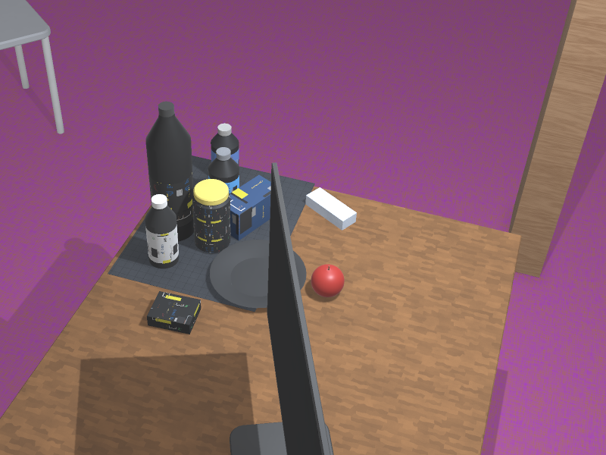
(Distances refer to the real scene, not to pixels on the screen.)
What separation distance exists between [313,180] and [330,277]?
5.487 feet

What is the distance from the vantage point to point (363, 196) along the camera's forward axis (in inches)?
128.46

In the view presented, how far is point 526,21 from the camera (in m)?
4.36

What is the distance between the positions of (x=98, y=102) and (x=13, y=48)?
0.61 metres

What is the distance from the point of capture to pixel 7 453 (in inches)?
55.61

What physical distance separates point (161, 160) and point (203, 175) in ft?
1.03

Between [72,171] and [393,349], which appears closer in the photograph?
[393,349]

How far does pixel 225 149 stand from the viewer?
1.81 m

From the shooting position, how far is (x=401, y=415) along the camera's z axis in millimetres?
1506

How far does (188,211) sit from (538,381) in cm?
138.4

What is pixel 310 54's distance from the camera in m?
4.01

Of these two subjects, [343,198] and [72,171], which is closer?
[343,198]

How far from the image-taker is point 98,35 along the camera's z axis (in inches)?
159.59

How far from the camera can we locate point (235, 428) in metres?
1.46

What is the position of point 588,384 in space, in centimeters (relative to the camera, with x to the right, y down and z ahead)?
(87.4, 48.2, 263.8)

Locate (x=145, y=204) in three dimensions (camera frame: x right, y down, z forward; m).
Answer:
(-0.581, -0.085, 3.165)

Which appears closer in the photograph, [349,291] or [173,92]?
[349,291]
